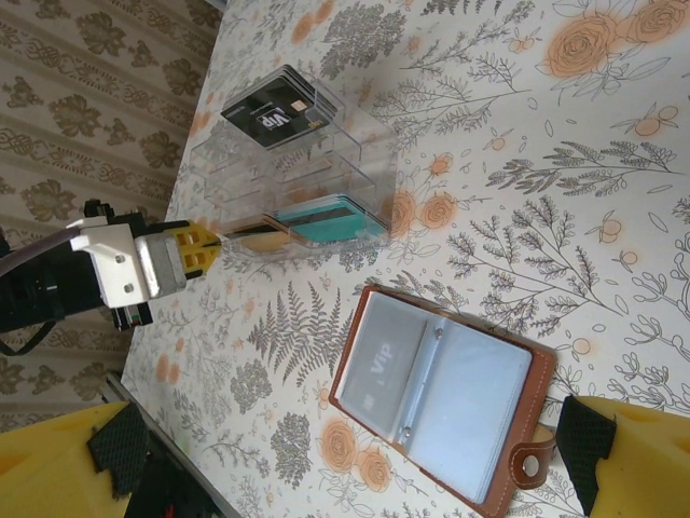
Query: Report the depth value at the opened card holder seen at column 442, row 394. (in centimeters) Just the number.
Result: 27.5
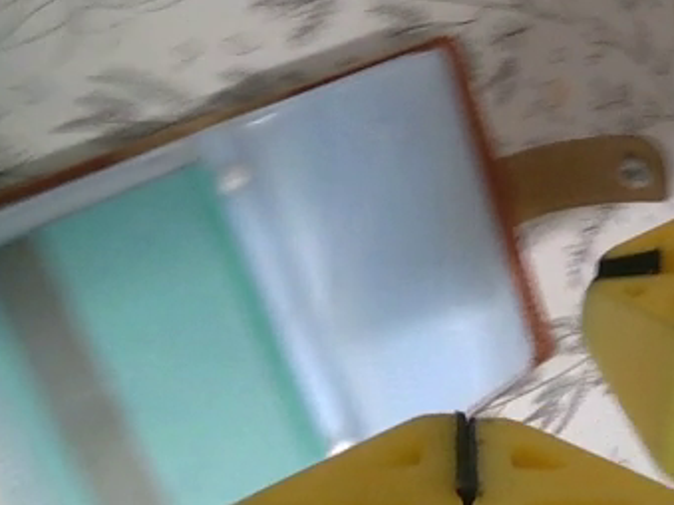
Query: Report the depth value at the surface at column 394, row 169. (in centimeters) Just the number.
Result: 20.2
